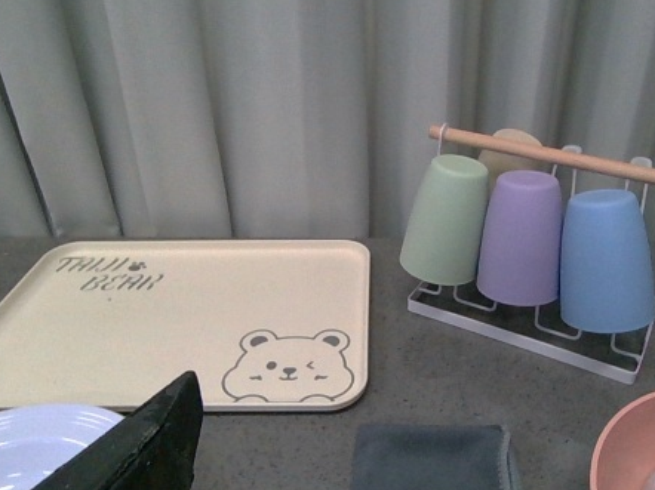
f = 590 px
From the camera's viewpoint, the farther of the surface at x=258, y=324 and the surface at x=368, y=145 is the surface at x=368, y=145.
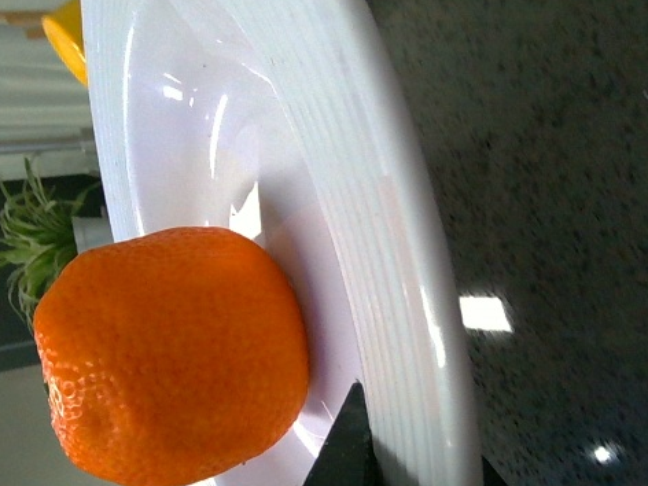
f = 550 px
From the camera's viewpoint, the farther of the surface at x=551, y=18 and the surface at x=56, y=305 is the surface at x=551, y=18.
